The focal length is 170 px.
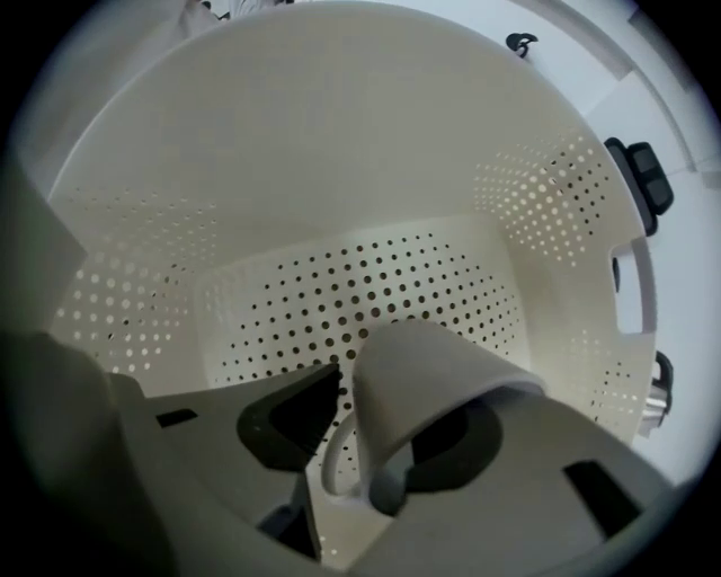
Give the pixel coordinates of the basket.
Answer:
(337, 169)

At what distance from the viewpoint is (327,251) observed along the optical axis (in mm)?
162
